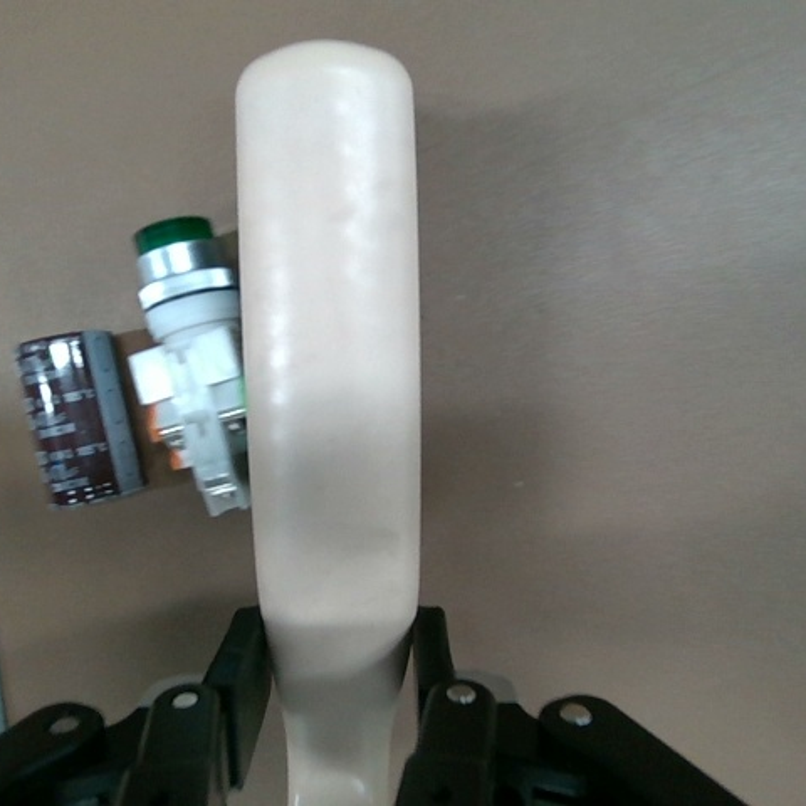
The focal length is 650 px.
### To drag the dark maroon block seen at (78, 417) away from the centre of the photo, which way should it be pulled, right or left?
Left.

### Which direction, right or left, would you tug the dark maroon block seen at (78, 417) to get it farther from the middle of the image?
Left.

